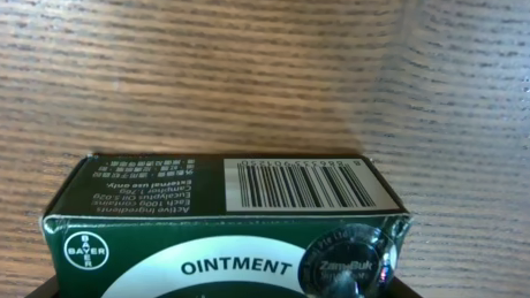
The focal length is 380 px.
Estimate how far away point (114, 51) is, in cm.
7.9
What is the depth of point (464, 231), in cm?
9.8
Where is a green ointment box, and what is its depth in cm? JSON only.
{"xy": [228, 250], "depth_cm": 6.5}
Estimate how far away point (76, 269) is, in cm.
6.5
